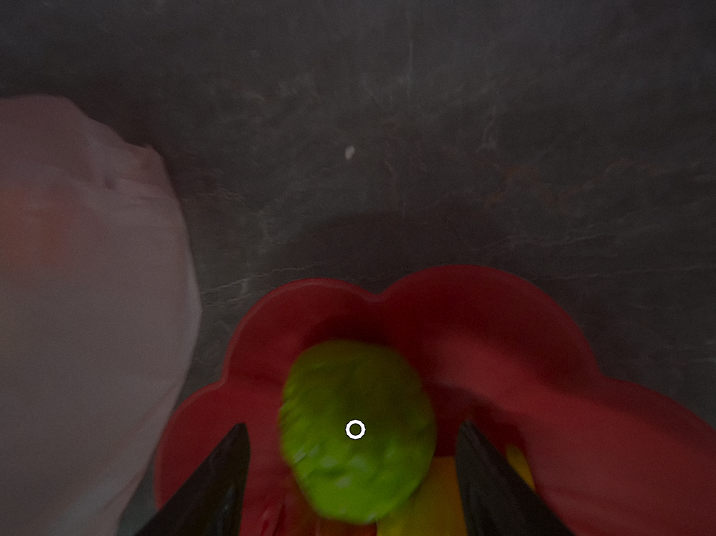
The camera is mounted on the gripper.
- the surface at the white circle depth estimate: 118 mm
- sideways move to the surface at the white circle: Right 4 mm
